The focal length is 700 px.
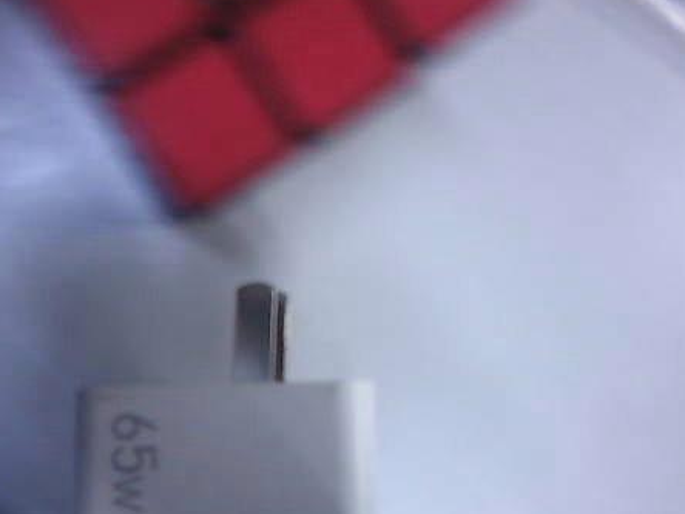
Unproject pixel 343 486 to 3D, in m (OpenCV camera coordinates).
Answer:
(0.000, 0.028, 0.082)

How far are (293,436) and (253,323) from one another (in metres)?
0.021

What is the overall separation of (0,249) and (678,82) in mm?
156

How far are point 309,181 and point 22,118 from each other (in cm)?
5.9

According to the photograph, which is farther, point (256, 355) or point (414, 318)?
point (414, 318)

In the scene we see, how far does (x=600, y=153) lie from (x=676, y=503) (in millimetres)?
90

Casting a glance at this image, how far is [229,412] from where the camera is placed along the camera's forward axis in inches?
3.27

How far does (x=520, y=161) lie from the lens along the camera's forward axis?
165mm

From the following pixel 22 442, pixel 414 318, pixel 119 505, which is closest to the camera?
pixel 119 505

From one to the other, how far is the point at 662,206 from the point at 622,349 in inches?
1.40

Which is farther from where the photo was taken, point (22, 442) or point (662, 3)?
point (662, 3)

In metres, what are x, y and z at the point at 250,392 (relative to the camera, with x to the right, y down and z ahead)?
(-0.011, 0.017, 0.084)

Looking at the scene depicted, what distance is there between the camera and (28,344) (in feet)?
0.454

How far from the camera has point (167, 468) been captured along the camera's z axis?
0.264 feet

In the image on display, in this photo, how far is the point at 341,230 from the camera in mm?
155

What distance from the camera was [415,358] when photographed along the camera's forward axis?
16.0 cm

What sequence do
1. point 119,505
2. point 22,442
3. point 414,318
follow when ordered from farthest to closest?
point 414,318
point 22,442
point 119,505

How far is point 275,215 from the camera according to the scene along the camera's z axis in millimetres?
151

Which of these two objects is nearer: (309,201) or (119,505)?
(119,505)

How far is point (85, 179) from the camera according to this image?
0.140m

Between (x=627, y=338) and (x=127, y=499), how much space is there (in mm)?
133

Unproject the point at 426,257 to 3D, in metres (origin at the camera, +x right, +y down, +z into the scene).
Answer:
(0.019, 0.000, 0.160)

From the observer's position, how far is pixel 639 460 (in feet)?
0.579
